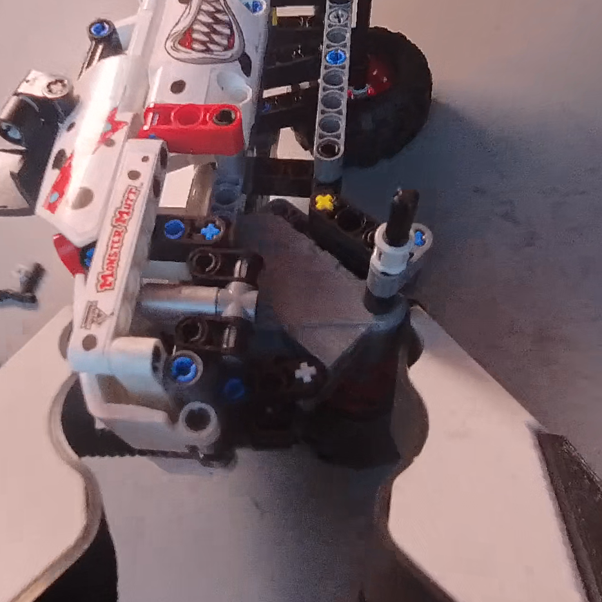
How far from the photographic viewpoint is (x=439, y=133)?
0.735 ft

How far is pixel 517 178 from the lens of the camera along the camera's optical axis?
204 millimetres

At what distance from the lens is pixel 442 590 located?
6.4 cm

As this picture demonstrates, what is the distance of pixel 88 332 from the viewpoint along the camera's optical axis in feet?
0.304

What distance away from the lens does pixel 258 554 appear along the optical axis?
0.162 m

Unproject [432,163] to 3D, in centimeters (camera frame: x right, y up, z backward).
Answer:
(4.9, 5.2, -21.8)

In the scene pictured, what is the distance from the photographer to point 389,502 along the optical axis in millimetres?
76

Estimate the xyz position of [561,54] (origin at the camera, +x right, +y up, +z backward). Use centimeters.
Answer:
(9.8, 9.3, -22.6)

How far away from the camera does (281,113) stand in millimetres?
161

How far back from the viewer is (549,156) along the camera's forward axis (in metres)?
0.205

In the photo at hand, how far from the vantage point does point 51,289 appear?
0.245 meters

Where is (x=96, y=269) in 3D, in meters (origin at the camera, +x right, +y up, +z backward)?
(-0.041, 0.006, -0.098)
